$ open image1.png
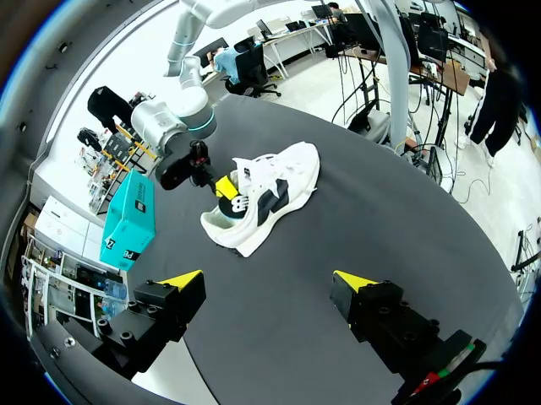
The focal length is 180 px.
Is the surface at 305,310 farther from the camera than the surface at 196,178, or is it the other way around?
surface at 196,178
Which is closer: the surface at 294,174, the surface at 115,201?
surface at 294,174
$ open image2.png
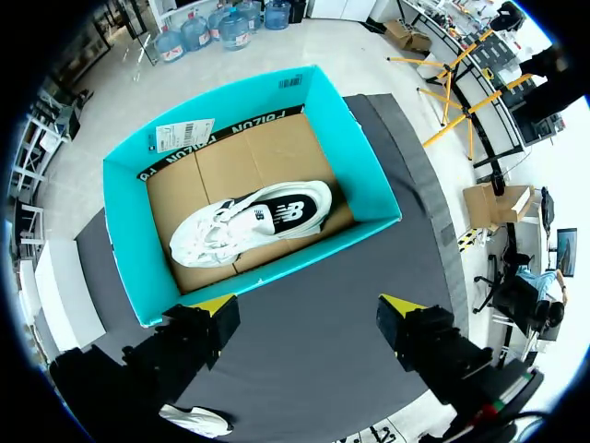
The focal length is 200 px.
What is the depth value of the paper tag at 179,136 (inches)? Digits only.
10.2
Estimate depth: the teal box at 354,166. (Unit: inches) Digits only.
11.6
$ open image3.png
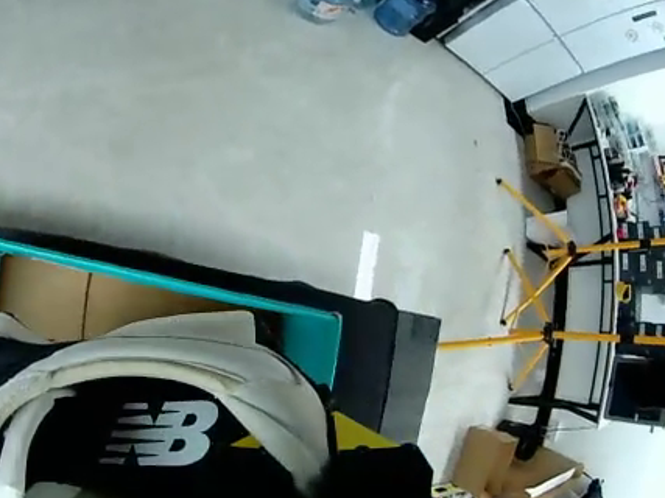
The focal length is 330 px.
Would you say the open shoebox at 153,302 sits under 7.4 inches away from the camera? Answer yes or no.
No
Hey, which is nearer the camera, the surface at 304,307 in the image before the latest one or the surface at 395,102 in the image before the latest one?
surface at 304,307 in the image before the latest one
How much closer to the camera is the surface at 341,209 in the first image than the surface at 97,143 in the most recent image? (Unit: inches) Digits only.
24.6
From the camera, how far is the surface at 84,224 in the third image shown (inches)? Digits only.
35.5
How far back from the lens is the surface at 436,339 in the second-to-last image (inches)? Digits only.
2.1
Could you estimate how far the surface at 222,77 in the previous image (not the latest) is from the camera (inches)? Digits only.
44.0
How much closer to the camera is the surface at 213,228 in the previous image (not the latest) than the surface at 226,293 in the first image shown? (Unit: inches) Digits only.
3.1
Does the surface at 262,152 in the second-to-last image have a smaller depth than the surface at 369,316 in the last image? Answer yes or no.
Yes
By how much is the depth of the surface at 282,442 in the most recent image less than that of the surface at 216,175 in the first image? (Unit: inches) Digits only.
9.5
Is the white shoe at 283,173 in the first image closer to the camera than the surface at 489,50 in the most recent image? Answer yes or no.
Yes
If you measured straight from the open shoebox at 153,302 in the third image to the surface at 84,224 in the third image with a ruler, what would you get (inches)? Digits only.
34.3
